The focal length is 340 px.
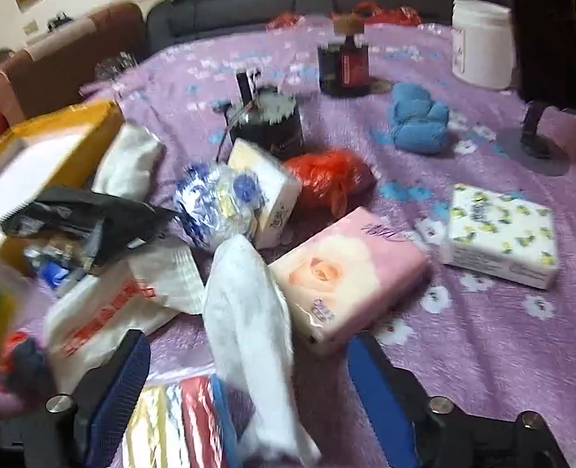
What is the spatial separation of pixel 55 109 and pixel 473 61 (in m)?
1.56

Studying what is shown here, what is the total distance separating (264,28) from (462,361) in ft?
5.04

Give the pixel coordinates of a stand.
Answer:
(537, 24)

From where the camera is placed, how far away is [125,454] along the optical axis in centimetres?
11.9

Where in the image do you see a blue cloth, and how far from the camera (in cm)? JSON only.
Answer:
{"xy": [417, 125], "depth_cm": 26.6}

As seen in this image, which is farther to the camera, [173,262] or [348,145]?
[348,145]

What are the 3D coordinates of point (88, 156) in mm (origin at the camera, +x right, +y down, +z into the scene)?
(-216, -87, 324)

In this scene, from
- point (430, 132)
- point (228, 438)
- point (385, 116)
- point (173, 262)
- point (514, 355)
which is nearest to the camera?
point (228, 438)

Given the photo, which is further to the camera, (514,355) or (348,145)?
(348,145)

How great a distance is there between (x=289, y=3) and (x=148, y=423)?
5.186 ft

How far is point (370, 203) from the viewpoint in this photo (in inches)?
9.34

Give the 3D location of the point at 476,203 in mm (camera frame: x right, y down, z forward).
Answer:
(122, -20, 196)

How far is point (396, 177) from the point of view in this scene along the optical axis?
0.844 feet

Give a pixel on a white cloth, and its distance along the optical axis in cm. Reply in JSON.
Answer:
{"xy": [252, 321], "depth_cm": 12.3}

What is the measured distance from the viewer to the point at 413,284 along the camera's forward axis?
0.18 metres

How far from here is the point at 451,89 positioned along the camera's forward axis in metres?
0.37

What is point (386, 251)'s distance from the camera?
17.9 cm

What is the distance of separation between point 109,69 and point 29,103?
0.48 meters

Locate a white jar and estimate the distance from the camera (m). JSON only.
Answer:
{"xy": [481, 42], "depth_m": 0.330}

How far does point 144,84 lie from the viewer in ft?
1.81

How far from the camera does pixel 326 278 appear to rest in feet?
0.56
